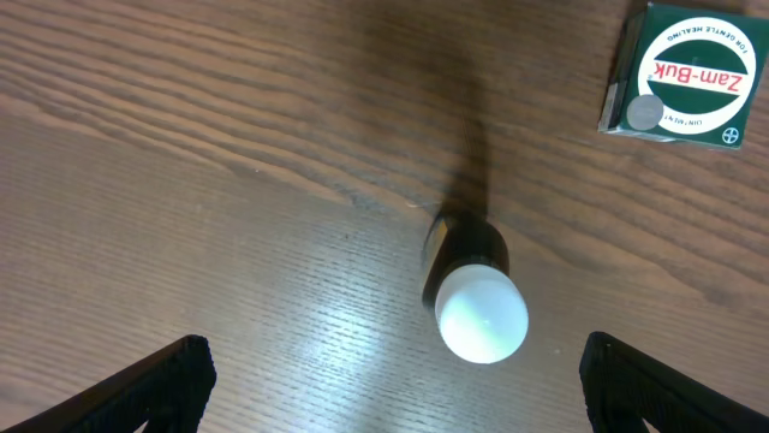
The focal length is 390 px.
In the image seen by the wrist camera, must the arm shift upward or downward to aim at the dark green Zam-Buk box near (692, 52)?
up
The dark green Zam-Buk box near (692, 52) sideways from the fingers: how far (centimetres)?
15.1 centimetres right
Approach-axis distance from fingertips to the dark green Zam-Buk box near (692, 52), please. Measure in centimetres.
13.6 centimetres
